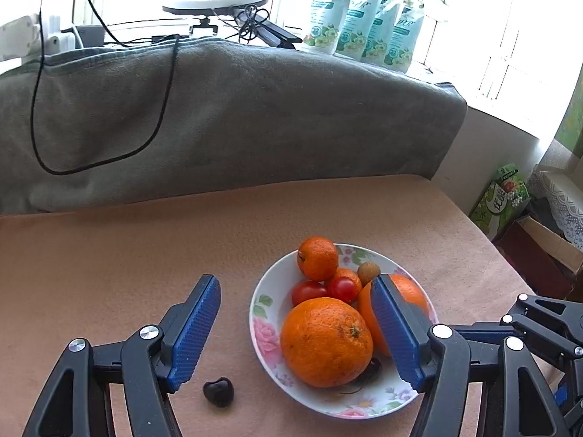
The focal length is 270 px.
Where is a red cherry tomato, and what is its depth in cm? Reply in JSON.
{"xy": [306, 289], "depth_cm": 23.1}
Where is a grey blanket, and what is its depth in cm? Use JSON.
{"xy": [251, 116], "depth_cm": 27.3}
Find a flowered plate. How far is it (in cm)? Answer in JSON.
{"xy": [384, 396], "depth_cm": 16.7}
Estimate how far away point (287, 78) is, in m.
0.269
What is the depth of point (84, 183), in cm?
24.0
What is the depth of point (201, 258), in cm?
26.7
